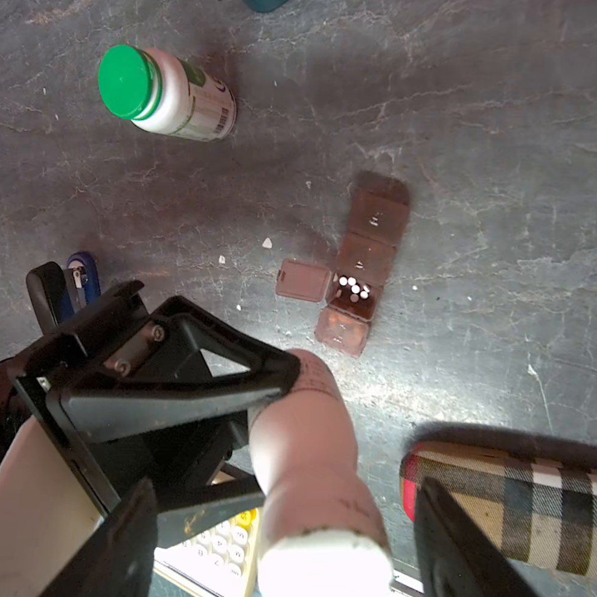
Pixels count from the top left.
### To shove the white bottle at pixel (156, 90) toward the middle of the image, which side of it do you press on, left or right? Return JSON.
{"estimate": "left"}

### If the gripper was sweeping leftward in the camera view to line up with the white bottle at pixel (156, 90) and stopped now, which describes its error, stopped short or overshot? Return JSON.
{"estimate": "stopped short"}

### Swinging the camera left or right would put the green cap at pixel (128, 70) closer to the centre of view. Which is it? Return JSON.
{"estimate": "left"}

